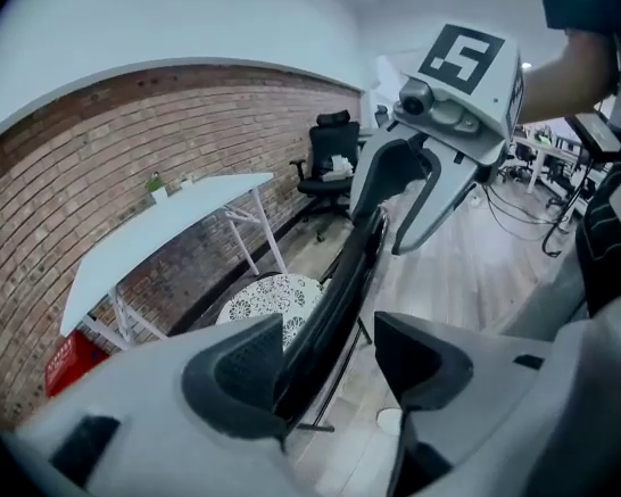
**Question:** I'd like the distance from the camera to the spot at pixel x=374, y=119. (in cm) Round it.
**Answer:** 258cm

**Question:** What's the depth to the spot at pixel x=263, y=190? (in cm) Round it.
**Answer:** 134cm

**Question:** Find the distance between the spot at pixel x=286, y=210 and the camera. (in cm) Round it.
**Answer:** 163cm

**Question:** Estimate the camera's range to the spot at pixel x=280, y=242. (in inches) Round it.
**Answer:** 63in

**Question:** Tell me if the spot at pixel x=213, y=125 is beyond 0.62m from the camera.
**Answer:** yes

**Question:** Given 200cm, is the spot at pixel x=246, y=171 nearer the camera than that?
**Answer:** yes

